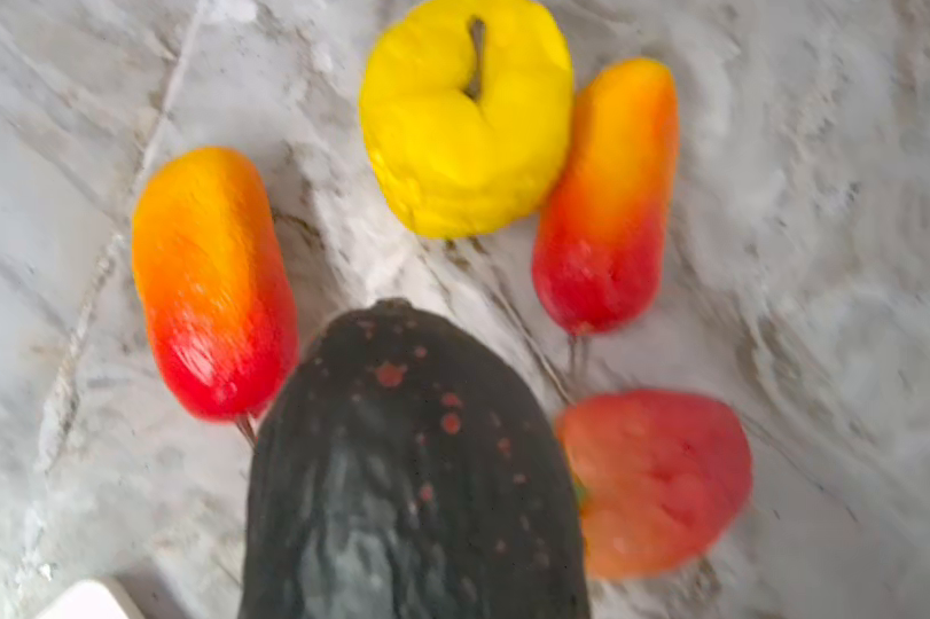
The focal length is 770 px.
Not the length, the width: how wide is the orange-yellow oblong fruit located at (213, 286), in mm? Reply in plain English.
I'd say 42 millimetres.
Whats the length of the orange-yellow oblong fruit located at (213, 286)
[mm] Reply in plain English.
I'd say 75 millimetres.
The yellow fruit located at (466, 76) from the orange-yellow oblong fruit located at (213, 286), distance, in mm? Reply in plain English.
The distance is about 91 millimetres.
